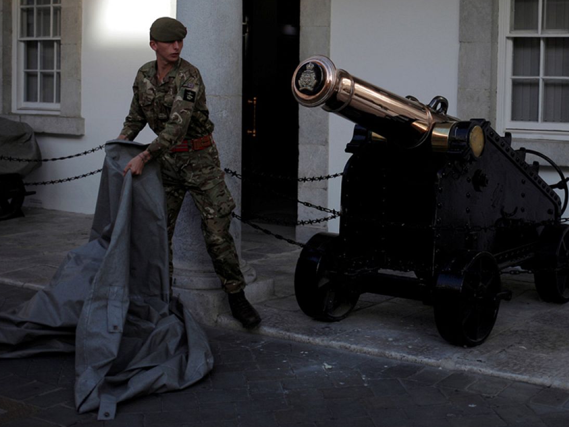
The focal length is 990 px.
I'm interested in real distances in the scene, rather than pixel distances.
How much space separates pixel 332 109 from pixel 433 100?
1061 millimetres

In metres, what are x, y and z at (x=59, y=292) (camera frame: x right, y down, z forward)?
(-1.35, 0.48, 6.00)

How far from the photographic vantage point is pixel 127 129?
21.6ft

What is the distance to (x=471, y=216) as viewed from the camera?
6.35m

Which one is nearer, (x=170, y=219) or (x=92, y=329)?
(x=92, y=329)

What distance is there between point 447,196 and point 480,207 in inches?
17.6

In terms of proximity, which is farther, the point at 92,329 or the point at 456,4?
the point at 456,4

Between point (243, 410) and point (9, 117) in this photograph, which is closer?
point (243, 410)

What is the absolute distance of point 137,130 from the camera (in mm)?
6639

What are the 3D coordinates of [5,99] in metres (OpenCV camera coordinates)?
(-3.53, -1.44, 12.64)

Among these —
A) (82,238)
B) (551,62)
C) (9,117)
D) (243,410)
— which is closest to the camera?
(243,410)

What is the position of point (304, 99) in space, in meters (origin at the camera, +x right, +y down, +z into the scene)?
(0.11, -0.64, 5.60)

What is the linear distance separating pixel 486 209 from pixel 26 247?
16.4 feet

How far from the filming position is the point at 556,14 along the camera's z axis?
854 centimetres

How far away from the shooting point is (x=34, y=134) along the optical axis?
470 inches

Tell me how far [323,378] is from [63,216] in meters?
6.93

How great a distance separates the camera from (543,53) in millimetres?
8677

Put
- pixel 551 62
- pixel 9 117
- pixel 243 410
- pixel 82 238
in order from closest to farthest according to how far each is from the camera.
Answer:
pixel 243 410, pixel 551 62, pixel 82 238, pixel 9 117

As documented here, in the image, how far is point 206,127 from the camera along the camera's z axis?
651cm

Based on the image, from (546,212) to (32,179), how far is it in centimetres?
709

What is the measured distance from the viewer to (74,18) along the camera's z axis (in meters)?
11.8

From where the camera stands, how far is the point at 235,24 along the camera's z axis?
696 cm

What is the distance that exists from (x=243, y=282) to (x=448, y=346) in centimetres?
147
